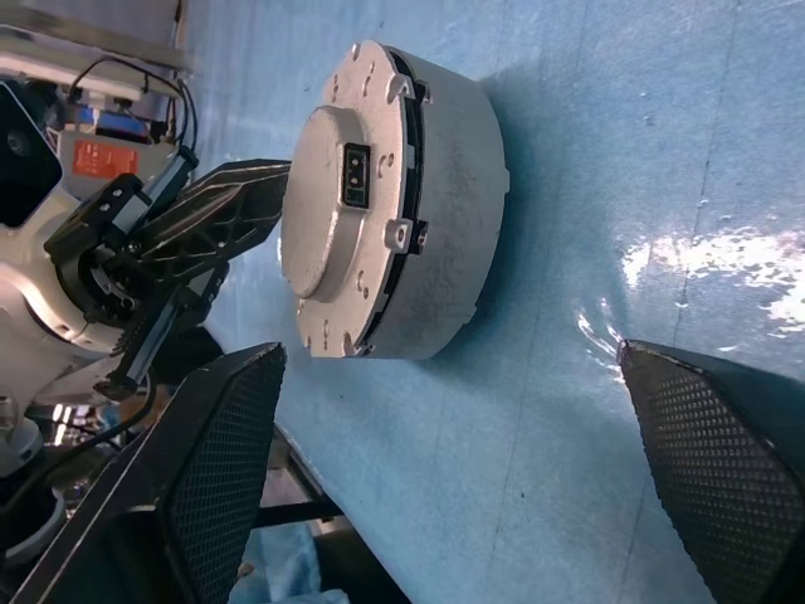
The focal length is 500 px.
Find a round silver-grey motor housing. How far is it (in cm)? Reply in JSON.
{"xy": [398, 181], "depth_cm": 11.7}
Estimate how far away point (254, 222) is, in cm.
17.4
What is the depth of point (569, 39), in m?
0.129
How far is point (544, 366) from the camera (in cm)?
13.1
